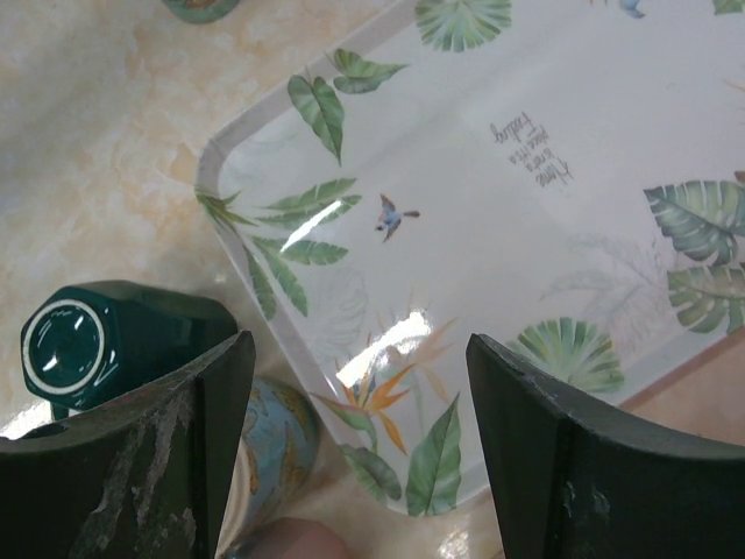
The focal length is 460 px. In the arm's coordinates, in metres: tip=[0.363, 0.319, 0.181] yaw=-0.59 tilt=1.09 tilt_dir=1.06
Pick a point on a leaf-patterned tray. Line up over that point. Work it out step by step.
Leaf-patterned tray: pixel (497, 168)
Going straight down, the gripper lands at: (398, 364)
Error right in the picture ≈ 0.070 m
Error up in the picture ≈ 0.130 m
Picture right, in the arm's axes = (cos(yaw), sin(yaw)) = (cos(-0.59), sin(-0.59)) = (0.831, -0.556)
Picture up, in the arm's axes = (-sin(yaw), cos(yaw)) = (0.556, 0.831)
Move = error right × picture right + error up × picture up = 0.070 × (0.831, -0.556) + 0.130 × (0.556, 0.831) = (0.130, 0.069) m
Goal = tip + move = (0.363, 0.319) + (0.130, 0.069) = (0.493, 0.388) m
Length of the move = √(0.130² + 0.069²) = 0.147 m
Already lined up (within 0.02 m)? 0.147 ≥ 0.02, so no
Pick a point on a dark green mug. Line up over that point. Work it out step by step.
Dark green mug: pixel (101, 338)
Going straight down, the gripper lands at: (398, 364)
Error right in the picture ≈ -0.137 m
Error up in the picture ≈ 0.008 m
Picture right, in the arm's axes = (cos(yaw), sin(yaw)) = (cos(-0.59), sin(-0.59)) = (0.831, -0.556)
Picture up, in the arm's axes = (-sin(yaw), cos(yaw)) = (0.556, 0.831)
Move = error right × picture right + error up × picture up = -0.137 × (0.831, -0.556) + 0.008 × (0.556, 0.831) = (-0.109, 0.083) m
Goal = tip + move = (0.363, 0.319) + (-0.109, 0.083) = (0.254, 0.402) m
Length of the move = √((-0.109)² + 0.083²) = 0.137 m
Already lined up (within 0.02 m)? 0.137 ≥ 0.02, so no
